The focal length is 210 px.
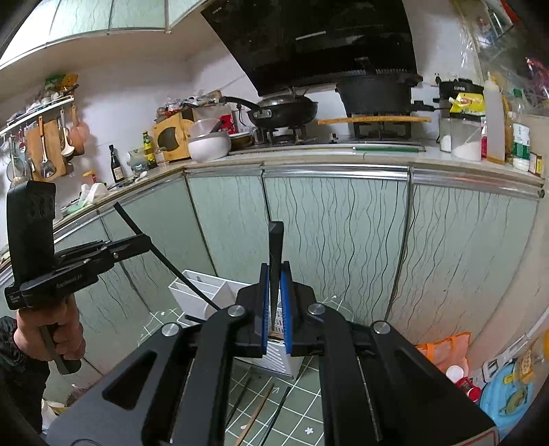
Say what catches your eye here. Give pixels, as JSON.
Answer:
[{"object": "white slotted utensil holder", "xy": [206, 292]}, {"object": "green mat", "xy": [302, 408]}, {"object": "orange bag", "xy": [446, 350]}]

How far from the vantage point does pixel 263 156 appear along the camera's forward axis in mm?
661

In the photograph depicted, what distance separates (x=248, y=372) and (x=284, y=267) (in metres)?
0.368

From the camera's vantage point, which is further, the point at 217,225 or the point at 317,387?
the point at 217,225

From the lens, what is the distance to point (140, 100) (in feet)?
3.557

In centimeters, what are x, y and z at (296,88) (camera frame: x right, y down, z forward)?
(13.4, -73.0, 100.5)

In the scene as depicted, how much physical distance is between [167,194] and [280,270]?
901mm

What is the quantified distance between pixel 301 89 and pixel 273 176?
27.81 inches

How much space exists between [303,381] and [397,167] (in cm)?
51.2

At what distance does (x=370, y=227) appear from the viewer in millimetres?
544

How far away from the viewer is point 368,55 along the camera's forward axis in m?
0.649

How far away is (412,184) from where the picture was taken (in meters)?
0.419

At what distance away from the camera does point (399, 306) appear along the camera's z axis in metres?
0.568

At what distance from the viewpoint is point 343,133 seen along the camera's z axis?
101.3 centimetres

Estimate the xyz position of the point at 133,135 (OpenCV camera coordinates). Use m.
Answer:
(-0.928, -0.571, 1.114)

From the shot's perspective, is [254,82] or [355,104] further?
[254,82]

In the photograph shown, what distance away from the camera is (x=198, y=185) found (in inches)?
35.31

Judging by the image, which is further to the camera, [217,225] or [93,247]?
[217,225]
